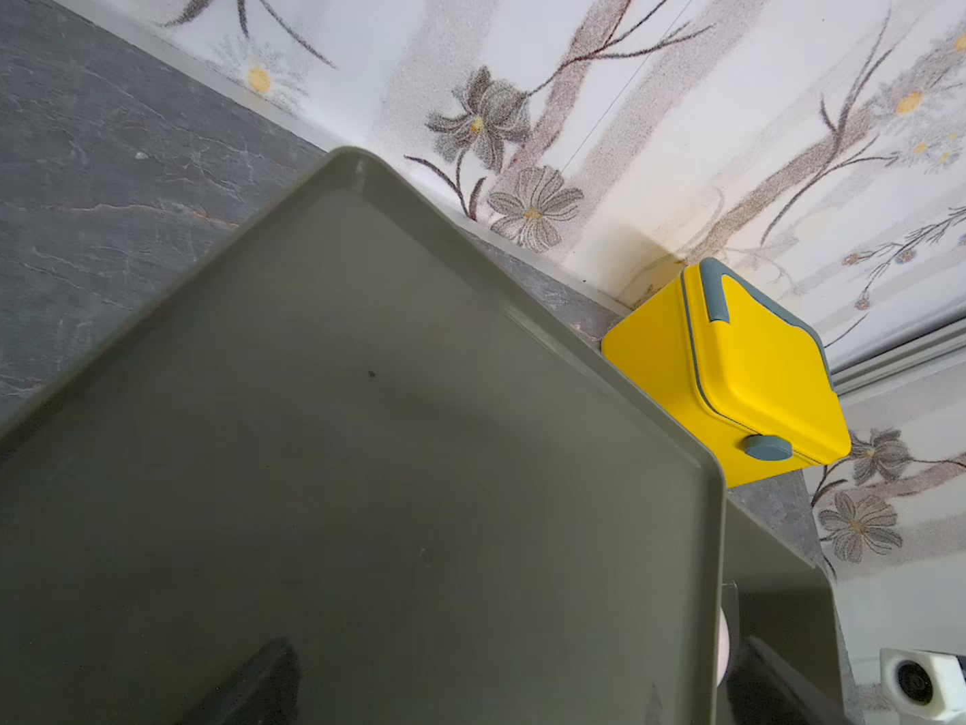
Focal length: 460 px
Prompt: Advance the TCP 200 mm along its approach direction: would it remain short of the yellow plastic box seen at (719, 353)? Yes or no?
Response: Yes

Prompt: How far should the hand move laterally to line up with the yellow plastic box? Answer in a sentence.
Response: The left/right displacement of the yellow plastic box relative to the tool tip is 181 mm right.

